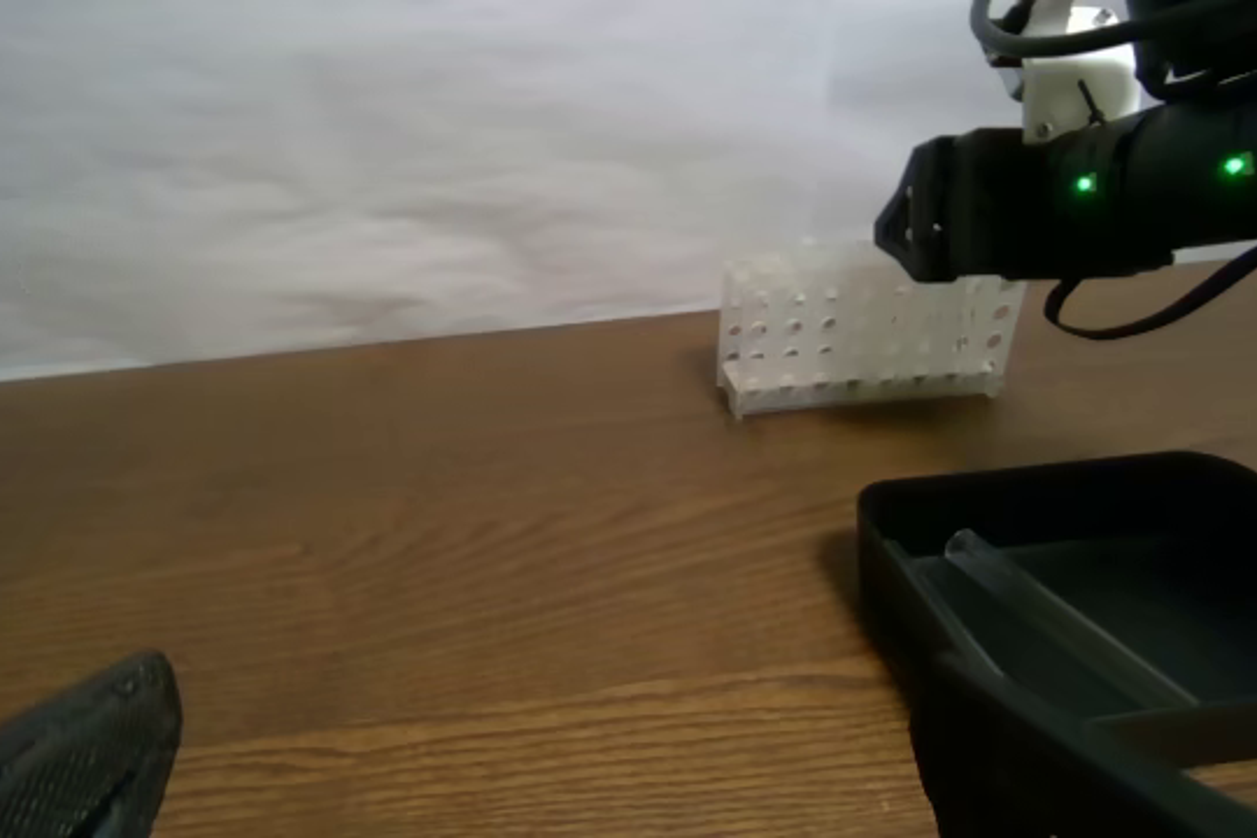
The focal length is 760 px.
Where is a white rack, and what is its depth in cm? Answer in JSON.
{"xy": [843, 336], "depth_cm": 46.4}
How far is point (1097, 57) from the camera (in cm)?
32.1
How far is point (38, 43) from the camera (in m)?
0.503
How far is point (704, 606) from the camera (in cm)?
34.7
